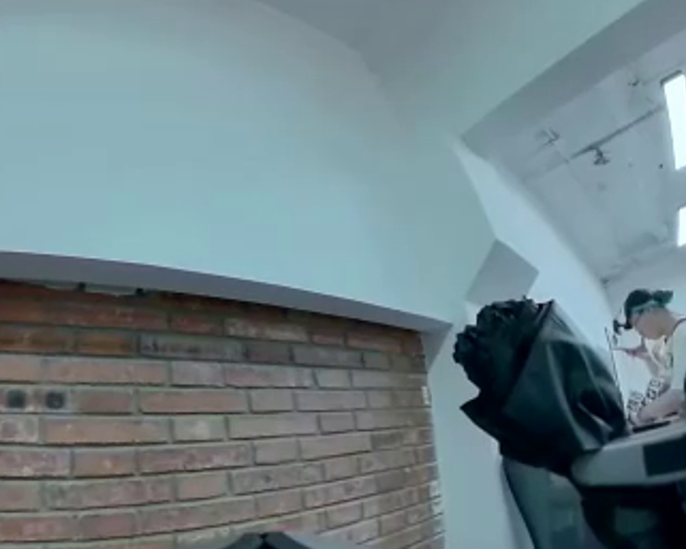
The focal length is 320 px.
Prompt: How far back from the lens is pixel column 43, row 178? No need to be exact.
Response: Roughly 43 cm

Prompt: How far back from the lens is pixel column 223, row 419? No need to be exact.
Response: Roughly 57 cm

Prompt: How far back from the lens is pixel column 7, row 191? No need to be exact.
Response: Roughly 38 cm

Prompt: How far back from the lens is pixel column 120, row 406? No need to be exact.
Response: Roughly 45 cm

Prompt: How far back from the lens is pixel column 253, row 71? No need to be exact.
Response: Roughly 98 cm

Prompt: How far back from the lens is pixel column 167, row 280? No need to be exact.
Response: Roughly 55 cm

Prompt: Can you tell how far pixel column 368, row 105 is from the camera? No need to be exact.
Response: Roughly 135 cm

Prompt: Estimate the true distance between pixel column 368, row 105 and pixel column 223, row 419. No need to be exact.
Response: Roughly 130 cm

